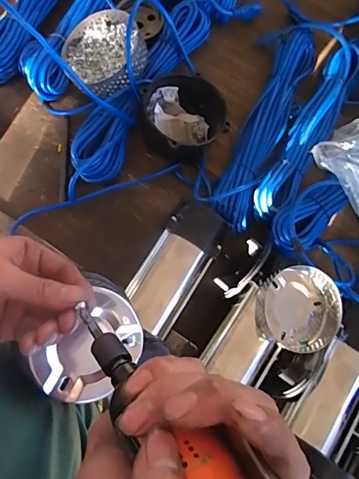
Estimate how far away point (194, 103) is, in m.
0.594
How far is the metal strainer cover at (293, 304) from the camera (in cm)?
51.7
